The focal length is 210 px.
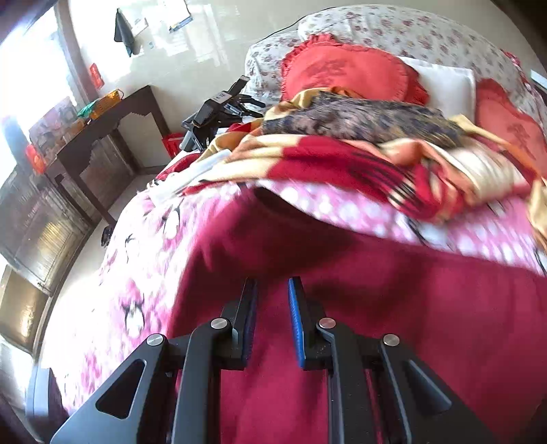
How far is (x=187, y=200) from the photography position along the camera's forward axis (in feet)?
0.81

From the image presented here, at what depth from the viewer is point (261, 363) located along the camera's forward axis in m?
0.11

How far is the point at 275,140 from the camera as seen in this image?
0.24 m

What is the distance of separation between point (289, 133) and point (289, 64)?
46.8cm

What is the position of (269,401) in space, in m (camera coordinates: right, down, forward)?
(-0.003, 0.110, 0.102)

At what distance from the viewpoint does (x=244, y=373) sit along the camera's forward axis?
114mm

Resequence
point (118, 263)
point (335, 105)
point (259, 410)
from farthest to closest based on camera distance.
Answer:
point (118, 263) → point (335, 105) → point (259, 410)

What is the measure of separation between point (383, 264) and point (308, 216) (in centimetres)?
8.1

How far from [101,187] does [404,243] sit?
2.33 metres

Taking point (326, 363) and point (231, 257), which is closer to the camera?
point (326, 363)

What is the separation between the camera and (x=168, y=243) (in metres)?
0.23

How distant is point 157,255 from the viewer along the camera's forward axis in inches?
9.11

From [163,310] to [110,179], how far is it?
86.53 inches

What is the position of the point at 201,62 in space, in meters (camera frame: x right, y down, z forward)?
(-0.429, -0.983, 0.891)

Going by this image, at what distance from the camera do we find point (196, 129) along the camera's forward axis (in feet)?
1.40

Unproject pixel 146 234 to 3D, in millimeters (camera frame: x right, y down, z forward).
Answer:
(-184, 7, 264)

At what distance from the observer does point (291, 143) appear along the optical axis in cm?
22.0

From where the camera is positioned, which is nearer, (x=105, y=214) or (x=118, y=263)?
(x=118, y=263)

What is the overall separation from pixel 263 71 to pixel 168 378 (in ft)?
2.60

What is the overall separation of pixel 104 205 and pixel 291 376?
90.33 inches

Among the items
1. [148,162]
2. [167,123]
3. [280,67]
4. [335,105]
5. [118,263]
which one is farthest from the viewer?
[148,162]

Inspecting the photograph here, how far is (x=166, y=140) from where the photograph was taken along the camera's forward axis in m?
1.32

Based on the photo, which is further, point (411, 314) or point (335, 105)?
point (335, 105)
